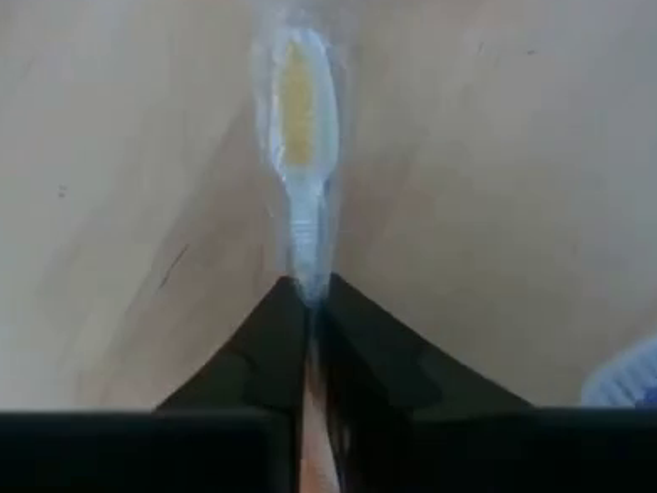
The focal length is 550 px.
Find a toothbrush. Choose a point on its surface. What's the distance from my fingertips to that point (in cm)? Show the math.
Where the fingertips would meet: at (312, 297), depth ≈ 11.0 cm
Toothbrush: at (304, 140), depth ≈ 10.8 cm
Ahead = object depth − fingertip depth = 10.8 − 11.0 = -0.2 cm
Right of the fingertips ≈ -0.2 cm
Down from the fingertips ≈ -3.1 cm
Straight-line distance = √(ahead² + right² + down²) = √((-0.2)² + (-0.2)² + (-3.1)²) = 3.1 cm
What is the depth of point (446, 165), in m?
0.105
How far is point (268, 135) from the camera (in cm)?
11.2
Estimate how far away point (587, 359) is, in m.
0.100
